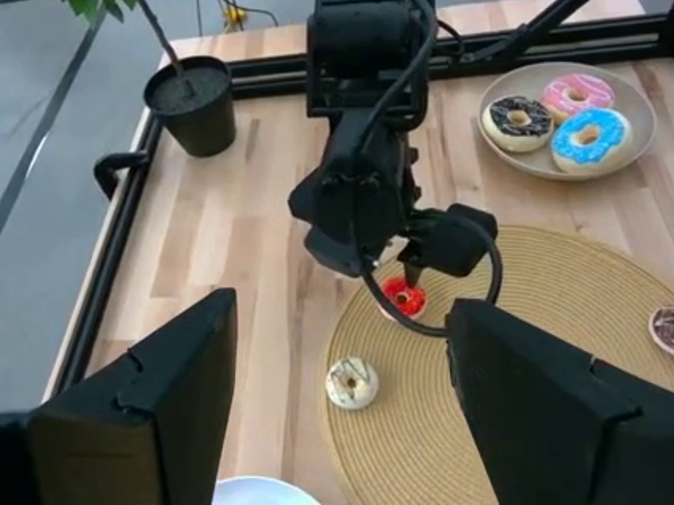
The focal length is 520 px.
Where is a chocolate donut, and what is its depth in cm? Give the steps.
Location: (515, 116)
Opposite edges: (484, 123), (552, 123)
Size in pixels = 552 - 484 = 68 px
True size ≈ 8.0 cm
Distance = focal length * true size / size in pixels = 520 * 8.0 / 68 = 61.2 cm
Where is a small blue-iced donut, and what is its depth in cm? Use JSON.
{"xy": [590, 140], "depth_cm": 57.1}
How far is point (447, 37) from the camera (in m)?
0.772
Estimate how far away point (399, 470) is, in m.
0.448
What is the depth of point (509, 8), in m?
0.800
